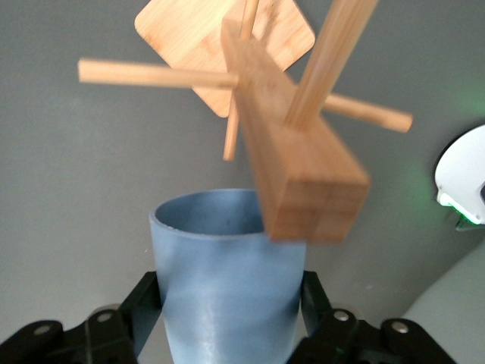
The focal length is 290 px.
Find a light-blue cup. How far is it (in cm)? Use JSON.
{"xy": [229, 282], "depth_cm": 11.3}
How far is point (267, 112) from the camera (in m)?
0.117
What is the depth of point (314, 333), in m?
0.098
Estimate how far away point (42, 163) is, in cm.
43.4
